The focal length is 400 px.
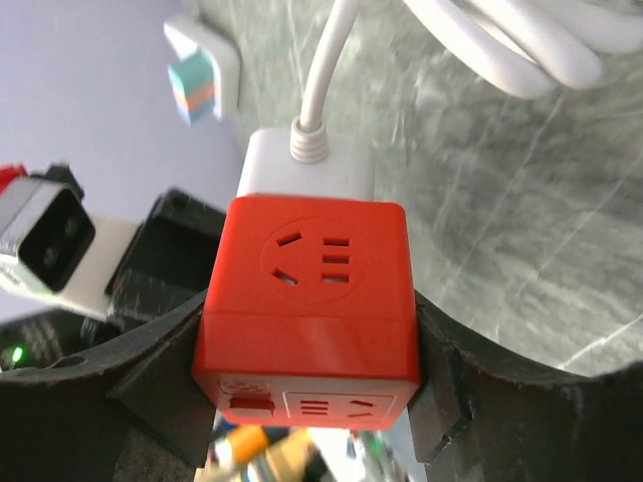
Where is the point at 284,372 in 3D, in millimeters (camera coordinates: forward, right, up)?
(96, -11, -33)

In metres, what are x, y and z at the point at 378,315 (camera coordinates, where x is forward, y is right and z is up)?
(0.104, 0.013, -0.020)

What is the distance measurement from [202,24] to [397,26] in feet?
1.41

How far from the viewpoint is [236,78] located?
488 millimetres

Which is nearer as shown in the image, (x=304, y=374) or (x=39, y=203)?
(x=304, y=374)

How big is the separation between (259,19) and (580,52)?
322 mm

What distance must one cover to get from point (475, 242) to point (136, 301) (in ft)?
0.61

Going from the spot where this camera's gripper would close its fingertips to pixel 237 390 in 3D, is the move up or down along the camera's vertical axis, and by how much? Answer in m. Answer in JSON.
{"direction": "down", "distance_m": 0.022}

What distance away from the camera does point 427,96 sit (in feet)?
0.68

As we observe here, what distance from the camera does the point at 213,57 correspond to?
44.4 centimetres

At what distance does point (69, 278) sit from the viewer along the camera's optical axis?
0.20 meters

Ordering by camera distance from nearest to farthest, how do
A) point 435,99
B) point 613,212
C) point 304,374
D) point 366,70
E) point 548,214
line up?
point 304,374 → point 613,212 → point 548,214 → point 435,99 → point 366,70

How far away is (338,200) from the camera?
4.93 inches

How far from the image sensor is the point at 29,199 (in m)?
0.17

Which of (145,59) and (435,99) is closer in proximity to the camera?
(435,99)

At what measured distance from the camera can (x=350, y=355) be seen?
3.88 inches

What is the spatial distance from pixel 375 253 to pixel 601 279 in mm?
114

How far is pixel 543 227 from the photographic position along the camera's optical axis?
0.588ft

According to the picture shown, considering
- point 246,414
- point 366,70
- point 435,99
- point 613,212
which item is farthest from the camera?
point 366,70

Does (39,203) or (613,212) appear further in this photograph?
(39,203)

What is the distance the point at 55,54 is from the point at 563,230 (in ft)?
2.30

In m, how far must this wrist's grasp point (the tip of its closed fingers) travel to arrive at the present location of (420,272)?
0.18

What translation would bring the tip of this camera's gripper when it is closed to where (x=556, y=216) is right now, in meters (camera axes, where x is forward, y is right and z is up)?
(0.020, 0.104, 0.028)

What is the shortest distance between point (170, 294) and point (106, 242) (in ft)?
0.17

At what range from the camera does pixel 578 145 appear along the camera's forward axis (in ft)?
0.48

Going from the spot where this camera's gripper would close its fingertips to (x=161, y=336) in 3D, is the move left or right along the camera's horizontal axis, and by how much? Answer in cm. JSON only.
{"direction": "left", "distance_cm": 3.3}

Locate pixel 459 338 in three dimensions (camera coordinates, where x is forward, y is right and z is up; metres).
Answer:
(0.089, 0.029, -0.022)
